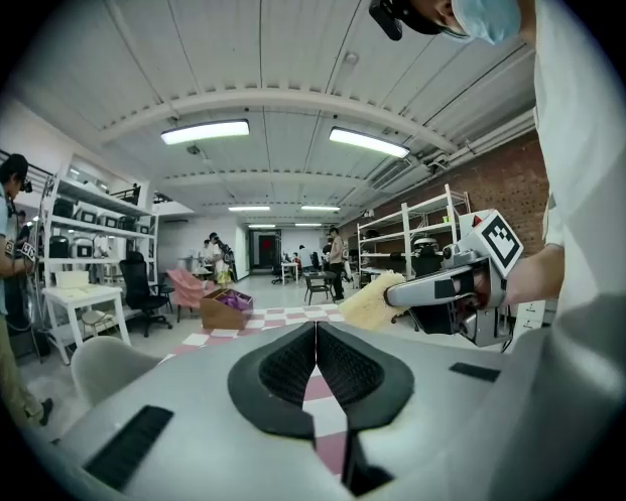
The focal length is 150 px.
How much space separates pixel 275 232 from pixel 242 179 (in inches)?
104.10

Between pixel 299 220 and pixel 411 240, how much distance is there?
150.92 inches

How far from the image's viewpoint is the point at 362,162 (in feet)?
9.336

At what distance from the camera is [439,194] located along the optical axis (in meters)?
2.396

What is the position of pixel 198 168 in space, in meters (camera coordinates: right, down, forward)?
(-2.491, -1.758, 2.596)

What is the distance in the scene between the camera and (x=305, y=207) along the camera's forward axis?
4.647 m

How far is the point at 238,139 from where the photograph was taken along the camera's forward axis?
2.013m

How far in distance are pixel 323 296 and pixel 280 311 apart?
123.68 inches

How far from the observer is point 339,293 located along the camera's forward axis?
3474 mm

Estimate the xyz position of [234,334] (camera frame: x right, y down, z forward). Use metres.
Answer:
(-0.272, 0.290, 0.456)

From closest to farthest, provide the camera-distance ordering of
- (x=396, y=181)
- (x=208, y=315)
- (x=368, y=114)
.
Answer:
(x=208, y=315) < (x=368, y=114) < (x=396, y=181)

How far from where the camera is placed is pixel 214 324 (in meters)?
0.476

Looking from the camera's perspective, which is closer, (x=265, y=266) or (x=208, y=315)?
(x=208, y=315)

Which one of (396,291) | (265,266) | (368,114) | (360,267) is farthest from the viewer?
(265,266)

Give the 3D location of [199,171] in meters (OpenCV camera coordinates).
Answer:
(-2.564, -1.758, 2.723)

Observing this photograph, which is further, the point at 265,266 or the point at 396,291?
the point at 265,266

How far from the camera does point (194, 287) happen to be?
2100 mm

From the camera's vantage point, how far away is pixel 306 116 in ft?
5.543

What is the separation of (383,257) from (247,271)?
5.014 m

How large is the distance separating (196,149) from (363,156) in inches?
113.57

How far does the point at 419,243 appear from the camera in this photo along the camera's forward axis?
96.15 inches

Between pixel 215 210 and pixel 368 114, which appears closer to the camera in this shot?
pixel 368 114

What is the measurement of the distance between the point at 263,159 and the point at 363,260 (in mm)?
3818
